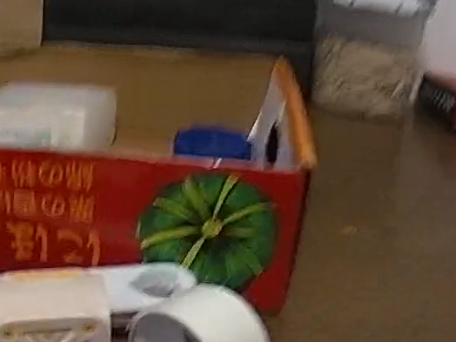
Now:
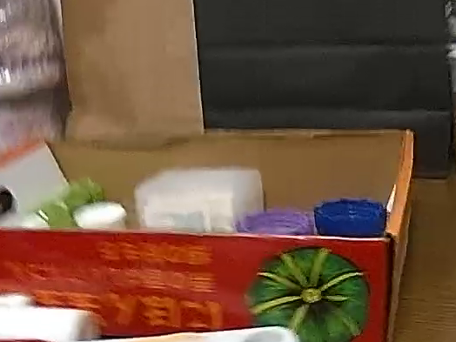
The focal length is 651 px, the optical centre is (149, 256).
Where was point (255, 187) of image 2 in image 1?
[110, 108]
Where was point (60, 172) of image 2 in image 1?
out of view
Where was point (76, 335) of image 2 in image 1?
out of view
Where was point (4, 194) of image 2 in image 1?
out of view
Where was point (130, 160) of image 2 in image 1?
out of view
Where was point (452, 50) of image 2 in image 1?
out of view
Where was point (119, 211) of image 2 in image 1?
out of view
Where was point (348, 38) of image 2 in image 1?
out of view
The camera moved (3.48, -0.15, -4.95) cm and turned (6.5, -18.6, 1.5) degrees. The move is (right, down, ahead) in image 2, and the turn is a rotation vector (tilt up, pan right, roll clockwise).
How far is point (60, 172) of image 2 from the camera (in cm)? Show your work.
In image 1: out of view, so can't triangulate
Depth by eye ≈ 59.2 cm
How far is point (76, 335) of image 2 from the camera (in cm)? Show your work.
In image 1: out of view, so can't triangulate
Depth by eye ≈ 33.4 cm
